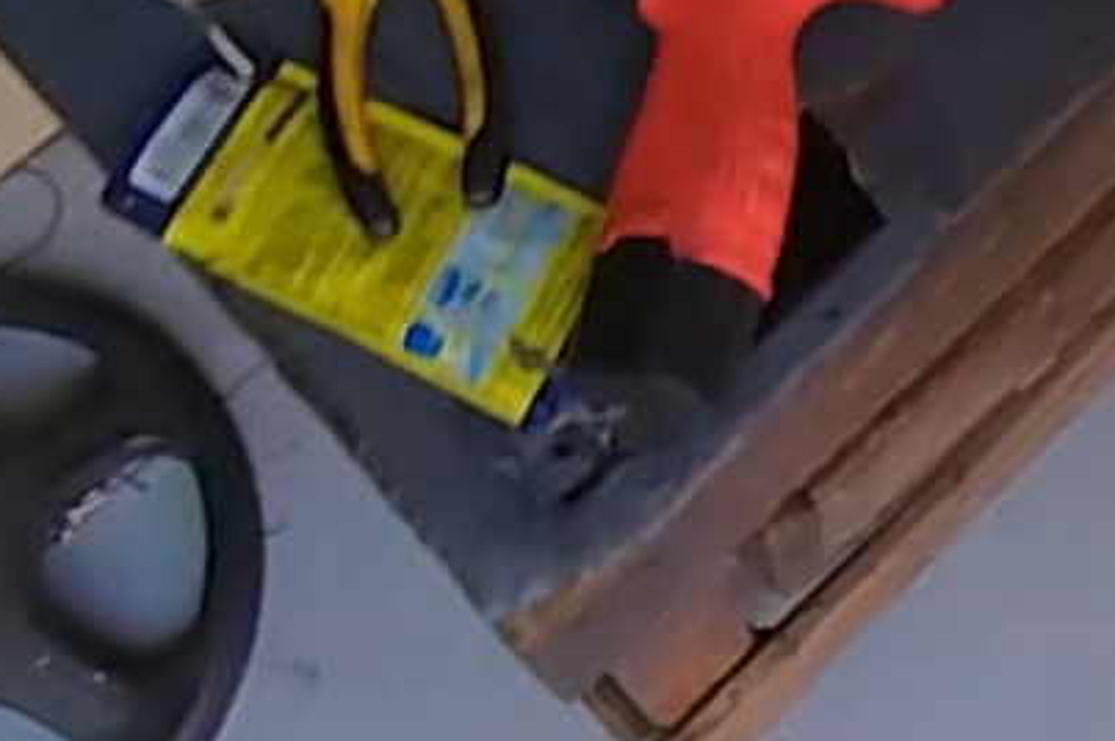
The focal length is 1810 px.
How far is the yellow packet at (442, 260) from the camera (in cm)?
54.3
